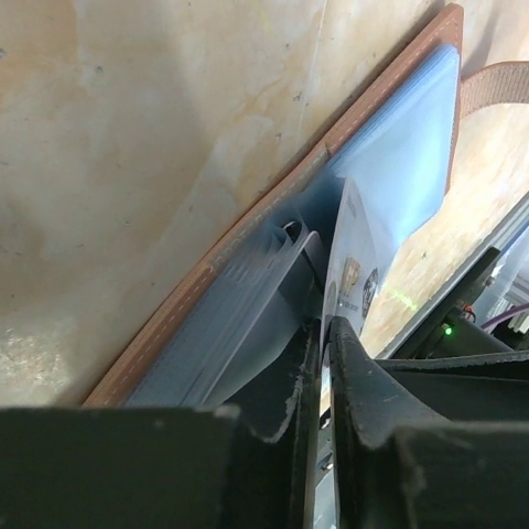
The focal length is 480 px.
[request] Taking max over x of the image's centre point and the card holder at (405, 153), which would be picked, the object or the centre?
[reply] The object.
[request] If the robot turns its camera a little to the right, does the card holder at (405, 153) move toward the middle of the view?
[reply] Yes.
